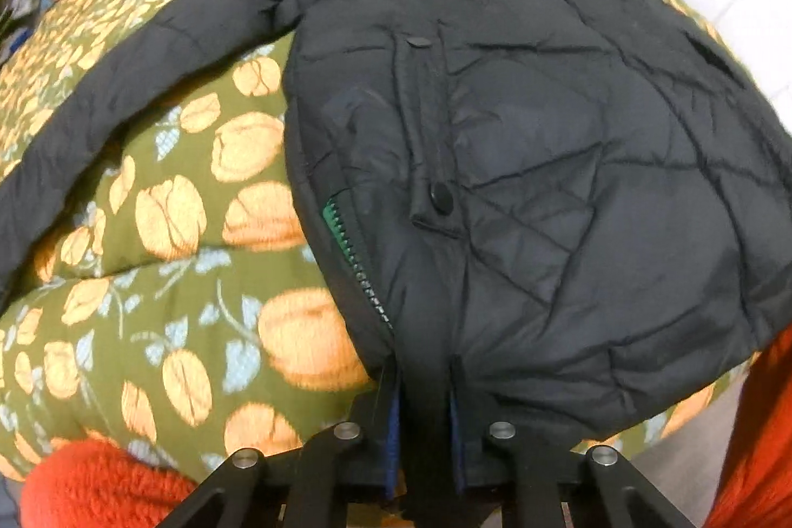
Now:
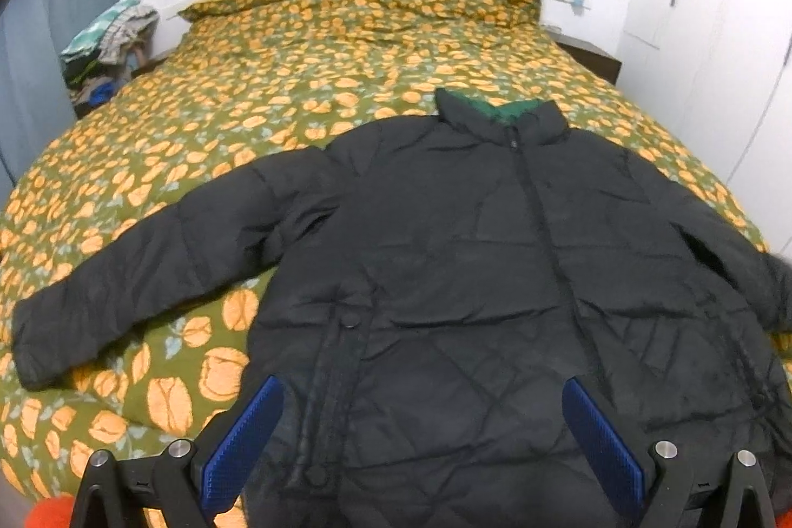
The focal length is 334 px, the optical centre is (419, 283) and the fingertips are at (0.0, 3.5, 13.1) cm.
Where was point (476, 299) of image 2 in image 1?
[542, 31]
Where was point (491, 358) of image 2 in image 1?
[581, 74]
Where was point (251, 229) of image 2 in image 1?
out of view
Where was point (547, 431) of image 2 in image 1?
[660, 134]
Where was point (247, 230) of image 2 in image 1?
out of view
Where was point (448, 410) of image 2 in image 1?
[568, 110]
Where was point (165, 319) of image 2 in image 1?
[152, 118]
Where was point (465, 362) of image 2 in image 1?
[559, 76]
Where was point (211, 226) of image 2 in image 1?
[210, 2]
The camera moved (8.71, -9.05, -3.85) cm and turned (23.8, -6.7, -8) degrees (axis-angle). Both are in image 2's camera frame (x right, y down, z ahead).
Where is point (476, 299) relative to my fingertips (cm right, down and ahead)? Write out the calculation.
Match in image 1: (542, 31)
Lens distortion: too large to triangulate
Depth by eye ~ 25.1 cm
Right of the camera = (x - centre x) * depth / focal length = (476 - 419) * 25.1 / 334 = 4.3 cm
Down from the camera = (y - centre y) * depth / focal length = (299 - 283) * 25.1 / 334 = 1.2 cm
From the fingertips = (right, down, depth) - fingertips = (4.3, 1.2, 25.1) - (0.0, 3.5, 13.1) = (4.3, -2.3, 12.0) cm
Is that point where the fingertips would close? no
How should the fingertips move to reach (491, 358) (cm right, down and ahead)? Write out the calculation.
Match in image 1: (581, 74)
Lens distortion: too large to triangulate
Depth by eye ~ 21.6 cm
Right of the camera ~ 4.8 cm
Down from the camera ~ 5.0 cm
From the fingertips = (right, down, depth) - fingertips = (4.8, 5.0, 21.6) - (0.0, 3.5, 13.1) = (4.8, 1.5, 8.5) cm
Is that point where the fingertips would close? no
